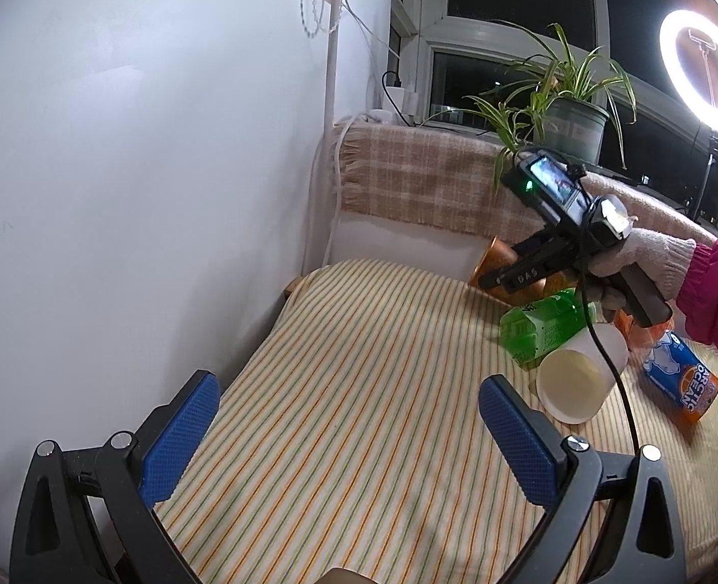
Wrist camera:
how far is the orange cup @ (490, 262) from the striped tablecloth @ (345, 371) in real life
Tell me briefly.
Straight line: 203 mm.
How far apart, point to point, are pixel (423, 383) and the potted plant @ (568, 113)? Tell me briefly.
My estimate is 465 mm.
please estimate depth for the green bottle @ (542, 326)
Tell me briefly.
The green bottle @ (542, 326) sits about 262 mm away.
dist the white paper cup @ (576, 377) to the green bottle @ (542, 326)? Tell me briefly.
My estimate is 67 mm.
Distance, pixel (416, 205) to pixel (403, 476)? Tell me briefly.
approx 344 mm
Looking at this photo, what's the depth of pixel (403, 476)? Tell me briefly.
Pixel (403, 476) sits about 187 mm away.
